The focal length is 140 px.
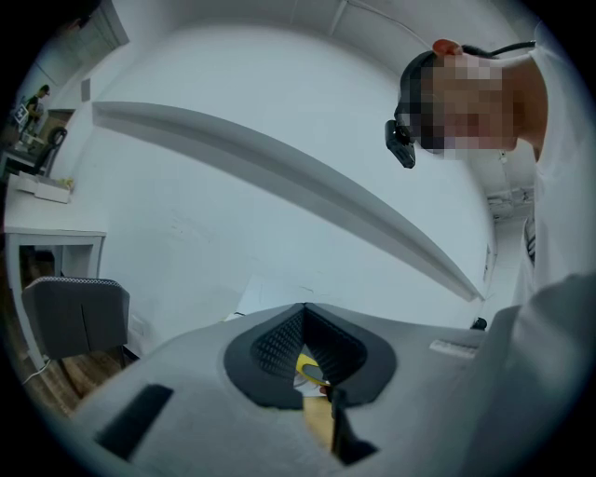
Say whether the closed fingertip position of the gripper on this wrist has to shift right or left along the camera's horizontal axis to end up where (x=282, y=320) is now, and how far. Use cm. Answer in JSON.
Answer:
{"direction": "left", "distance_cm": 1.9}

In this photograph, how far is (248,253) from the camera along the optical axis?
0.60 meters

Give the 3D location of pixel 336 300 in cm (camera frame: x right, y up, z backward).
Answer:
(19.4, -33.5, -68.9)

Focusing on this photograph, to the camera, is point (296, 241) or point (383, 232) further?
point (383, 232)

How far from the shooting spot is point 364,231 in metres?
0.74

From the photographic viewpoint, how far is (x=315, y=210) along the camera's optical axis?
0.68 meters

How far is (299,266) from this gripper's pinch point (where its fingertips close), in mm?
550

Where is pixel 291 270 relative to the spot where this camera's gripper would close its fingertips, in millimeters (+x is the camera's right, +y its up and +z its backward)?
(-48, -104, -534)

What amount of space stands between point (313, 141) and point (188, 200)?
0.62 metres

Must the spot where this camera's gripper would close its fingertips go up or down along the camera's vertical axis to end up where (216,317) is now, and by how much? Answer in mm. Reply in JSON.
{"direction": "down", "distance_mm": 324}

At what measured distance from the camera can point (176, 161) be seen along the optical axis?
0.54m

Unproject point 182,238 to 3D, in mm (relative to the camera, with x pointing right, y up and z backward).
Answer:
(-542, -9, -539)

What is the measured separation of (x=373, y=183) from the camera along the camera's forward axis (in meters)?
0.56

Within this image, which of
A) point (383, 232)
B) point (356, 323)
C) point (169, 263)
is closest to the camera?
point (356, 323)

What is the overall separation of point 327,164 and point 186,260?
0.74 meters

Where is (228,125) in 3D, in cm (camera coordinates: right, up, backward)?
(-30.3, 47.8, -47.0)

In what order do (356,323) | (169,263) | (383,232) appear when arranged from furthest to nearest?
1. (383,232)
2. (169,263)
3. (356,323)

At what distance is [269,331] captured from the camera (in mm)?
69

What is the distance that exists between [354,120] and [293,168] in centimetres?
39.8

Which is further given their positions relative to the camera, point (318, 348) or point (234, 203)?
point (234, 203)

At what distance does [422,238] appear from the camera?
701 millimetres

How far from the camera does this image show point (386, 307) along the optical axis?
76.6 cm

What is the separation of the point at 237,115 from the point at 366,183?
619mm

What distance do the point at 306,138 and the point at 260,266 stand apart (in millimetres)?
587

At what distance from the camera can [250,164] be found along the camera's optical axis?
0.62 m

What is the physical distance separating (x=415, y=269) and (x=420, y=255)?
111 mm

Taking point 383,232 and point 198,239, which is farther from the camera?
point 383,232
